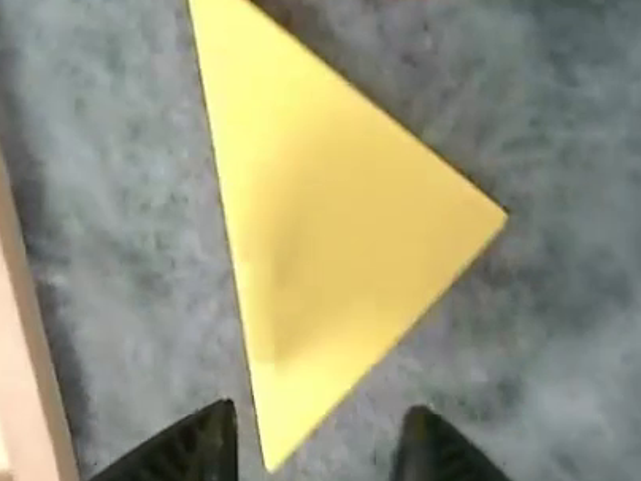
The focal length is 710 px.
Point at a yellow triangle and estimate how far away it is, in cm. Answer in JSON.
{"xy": [349, 224], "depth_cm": 13.1}
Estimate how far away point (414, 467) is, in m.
0.114
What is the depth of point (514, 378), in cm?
14.4
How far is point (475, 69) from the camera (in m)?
0.125
